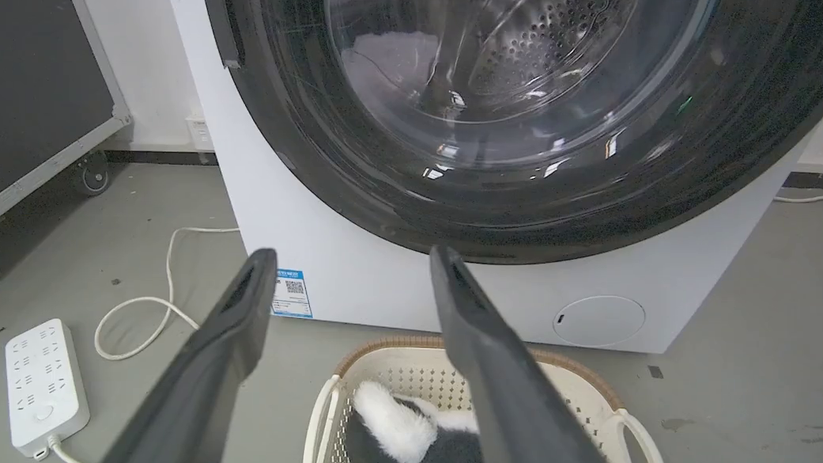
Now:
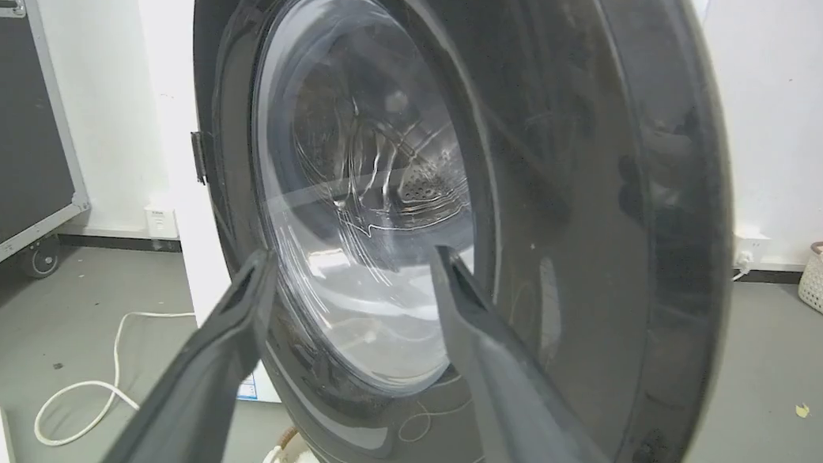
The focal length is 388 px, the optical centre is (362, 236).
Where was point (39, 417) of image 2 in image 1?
[98, 333]
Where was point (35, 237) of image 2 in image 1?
[80, 153]
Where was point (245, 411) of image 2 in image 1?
[303, 331]
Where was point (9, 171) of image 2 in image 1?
[41, 82]
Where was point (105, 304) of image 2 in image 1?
[156, 220]
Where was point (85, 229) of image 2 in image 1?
[131, 144]
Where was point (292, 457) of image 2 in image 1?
[352, 384]
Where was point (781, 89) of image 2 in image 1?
out of view
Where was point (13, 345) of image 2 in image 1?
[73, 262]
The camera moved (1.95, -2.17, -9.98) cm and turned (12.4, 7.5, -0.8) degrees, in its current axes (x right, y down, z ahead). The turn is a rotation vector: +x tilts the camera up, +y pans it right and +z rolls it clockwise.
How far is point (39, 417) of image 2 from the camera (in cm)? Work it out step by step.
Same point in image 1: (98, 333)
Lens distortion: too large to triangulate
Estimated depth ≈ 66.7 cm
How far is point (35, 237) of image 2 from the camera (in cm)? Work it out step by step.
Same point in image 1: (80, 153)
Lens distortion: too large to triangulate
Estimated depth ≈ 98.2 cm
